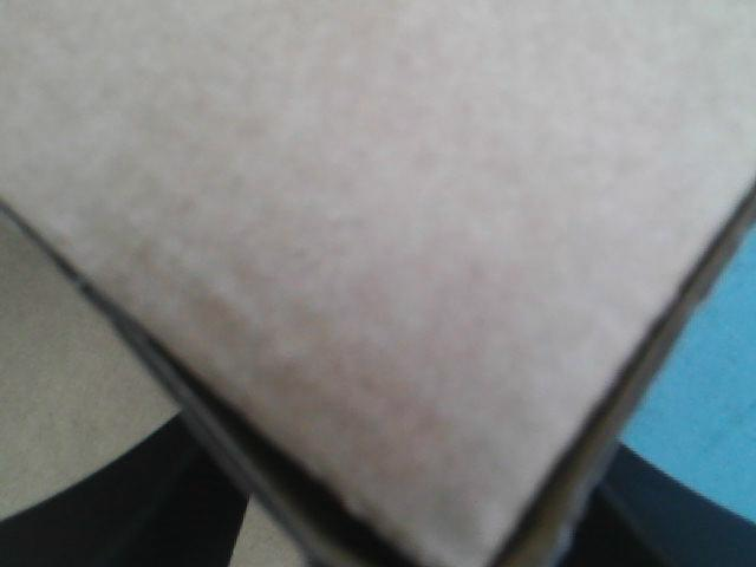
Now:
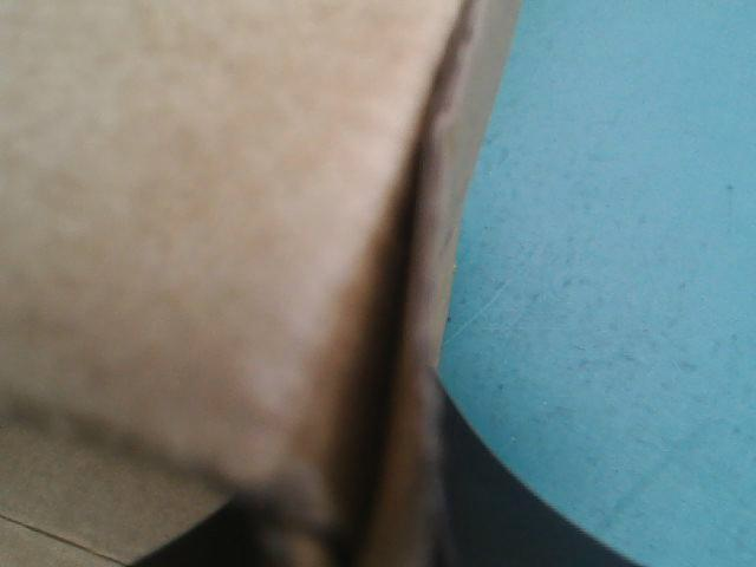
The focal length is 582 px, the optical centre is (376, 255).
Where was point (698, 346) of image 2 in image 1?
out of view
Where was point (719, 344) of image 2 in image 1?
out of view
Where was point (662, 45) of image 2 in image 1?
out of view
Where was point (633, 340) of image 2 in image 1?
out of view
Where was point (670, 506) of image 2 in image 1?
out of view
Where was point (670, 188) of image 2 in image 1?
out of view
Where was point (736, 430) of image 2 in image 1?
out of view
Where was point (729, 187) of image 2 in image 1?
out of view
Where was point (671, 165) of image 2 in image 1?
out of view
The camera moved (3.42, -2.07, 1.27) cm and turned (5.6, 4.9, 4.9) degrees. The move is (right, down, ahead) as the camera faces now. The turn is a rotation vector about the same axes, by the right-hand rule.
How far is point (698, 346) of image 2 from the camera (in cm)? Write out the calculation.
In image 1: out of view, so can't triangulate
Depth by eye ≈ 21.1 cm
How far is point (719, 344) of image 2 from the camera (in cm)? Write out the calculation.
In image 1: out of view, so can't triangulate
Depth by eye ≈ 21.1 cm
